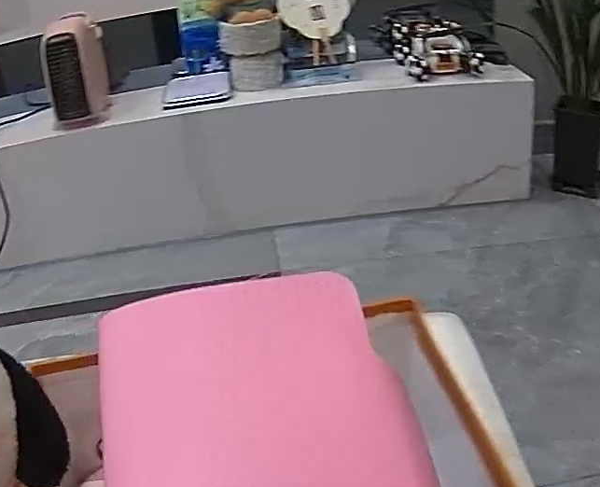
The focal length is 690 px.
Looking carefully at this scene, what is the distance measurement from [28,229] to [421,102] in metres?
0.924

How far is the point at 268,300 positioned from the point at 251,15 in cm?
143.7

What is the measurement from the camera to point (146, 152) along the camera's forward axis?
149.1 cm

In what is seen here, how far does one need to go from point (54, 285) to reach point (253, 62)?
2.166 ft

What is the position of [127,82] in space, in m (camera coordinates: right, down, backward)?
(-0.435, -0.422, -1.737)

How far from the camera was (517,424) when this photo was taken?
0.992 m

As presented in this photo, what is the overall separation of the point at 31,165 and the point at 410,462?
1.480 m

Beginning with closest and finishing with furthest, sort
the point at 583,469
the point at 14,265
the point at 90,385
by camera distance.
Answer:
the point at 90,385 < the point at 583,469 < the point at 14,265

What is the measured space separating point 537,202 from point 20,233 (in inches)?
47.80

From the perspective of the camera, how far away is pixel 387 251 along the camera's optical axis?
147.5 cm

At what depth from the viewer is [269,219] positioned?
1.599 metres

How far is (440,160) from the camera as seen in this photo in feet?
5.155

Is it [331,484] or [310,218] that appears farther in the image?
[310,218]

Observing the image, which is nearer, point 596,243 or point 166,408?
point 166,408

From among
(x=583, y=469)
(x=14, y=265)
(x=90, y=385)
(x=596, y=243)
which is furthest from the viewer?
(x=14, y=265)

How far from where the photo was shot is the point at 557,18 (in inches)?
61.84

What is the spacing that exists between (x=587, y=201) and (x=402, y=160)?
47.9 cm

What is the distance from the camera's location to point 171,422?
139 mm

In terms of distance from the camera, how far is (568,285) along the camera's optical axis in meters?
1.310

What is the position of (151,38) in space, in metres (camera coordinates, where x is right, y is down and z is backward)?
(-0.364, -0.524, -1.694)

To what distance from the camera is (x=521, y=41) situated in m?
1.725

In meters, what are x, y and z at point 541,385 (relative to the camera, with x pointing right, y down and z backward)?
(0.390, 0.218, -1.064)

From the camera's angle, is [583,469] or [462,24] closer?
[583,469]
